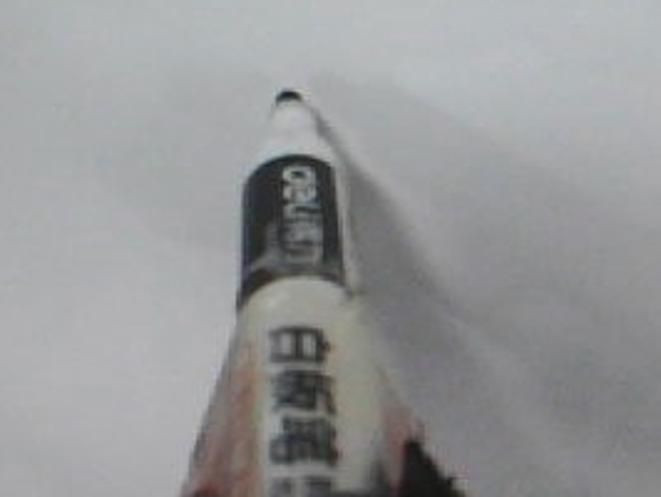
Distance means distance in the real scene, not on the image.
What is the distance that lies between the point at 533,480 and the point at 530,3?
7.6cm

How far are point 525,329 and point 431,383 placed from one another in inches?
0.95

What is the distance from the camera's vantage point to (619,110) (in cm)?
16.5

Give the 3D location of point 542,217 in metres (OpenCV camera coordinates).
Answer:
(0.031, -0.005, 0.179)

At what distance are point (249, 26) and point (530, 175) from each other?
0.057m

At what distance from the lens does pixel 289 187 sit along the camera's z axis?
15.7 centimetres

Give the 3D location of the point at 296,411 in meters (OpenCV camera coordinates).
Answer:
(-0.003, 0.016, 0.120)

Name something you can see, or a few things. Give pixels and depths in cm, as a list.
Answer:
- marker [291,314]: 13.3 cm

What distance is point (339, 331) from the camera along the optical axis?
0.434 ft

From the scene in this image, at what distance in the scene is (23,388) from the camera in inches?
11.84

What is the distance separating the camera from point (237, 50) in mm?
209

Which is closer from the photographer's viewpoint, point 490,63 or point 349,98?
point 490,63

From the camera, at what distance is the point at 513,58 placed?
0.567 feet

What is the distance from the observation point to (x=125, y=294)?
0.841 feet

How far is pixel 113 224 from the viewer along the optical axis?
0.250 metres

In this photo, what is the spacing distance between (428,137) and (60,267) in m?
0.113

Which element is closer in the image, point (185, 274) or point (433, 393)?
point (433, 393)

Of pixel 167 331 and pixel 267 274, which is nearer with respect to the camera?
pixel 267 274
